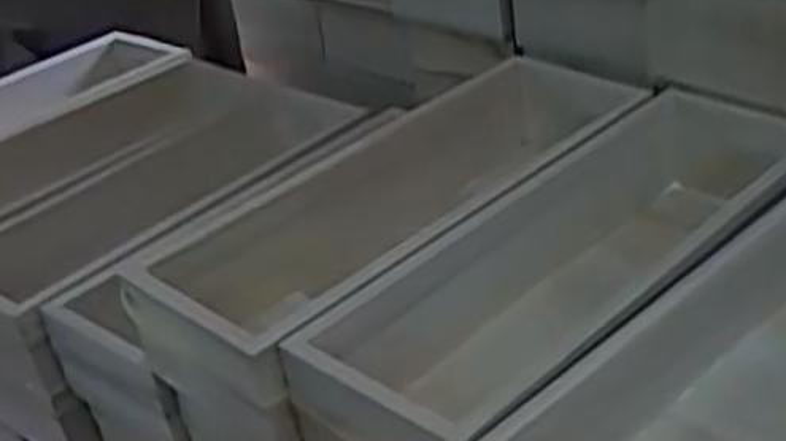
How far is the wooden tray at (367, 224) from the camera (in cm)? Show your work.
Edges: (186, 318), (585, 73)
Real size ~ 24.8 cm
Size in pixels = sqrt((585 - 186)**2 + (318 - 73)**2) = 468 px
Focal length ~ 1050 px
Depth = focal length * real size / size in pixels = 1050 * 24.8 / 468 = 55.6 cm
